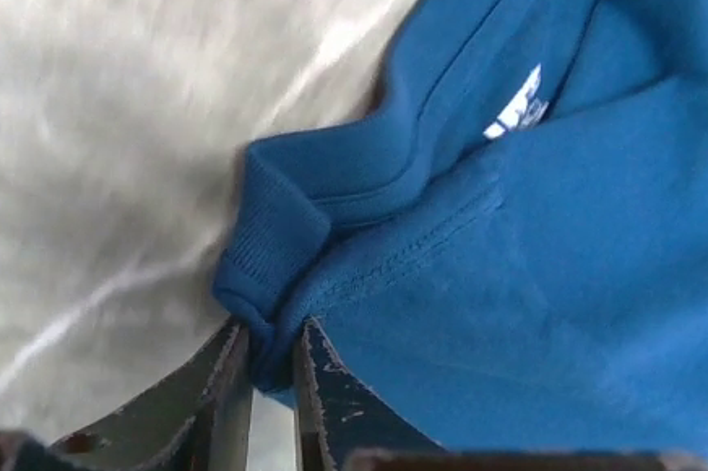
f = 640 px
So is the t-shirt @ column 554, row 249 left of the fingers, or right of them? right
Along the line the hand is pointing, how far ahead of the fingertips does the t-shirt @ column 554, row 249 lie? 39 millimetres
